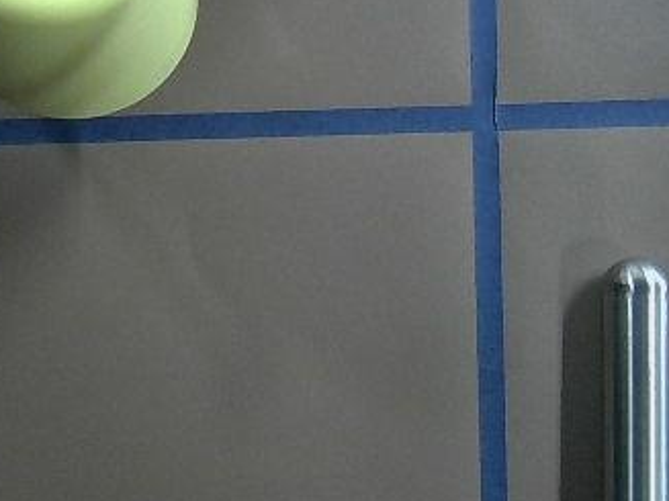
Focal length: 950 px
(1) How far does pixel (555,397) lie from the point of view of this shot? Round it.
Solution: 0.35 meters
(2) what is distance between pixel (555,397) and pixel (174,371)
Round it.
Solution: 0.14 meters
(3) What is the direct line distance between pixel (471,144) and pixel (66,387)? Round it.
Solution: 0.18 meters
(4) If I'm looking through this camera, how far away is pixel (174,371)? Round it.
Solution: 0.36 meters
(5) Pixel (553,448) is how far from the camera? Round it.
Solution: 0.36 meters
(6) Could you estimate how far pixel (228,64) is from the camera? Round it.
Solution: 0.35 meters
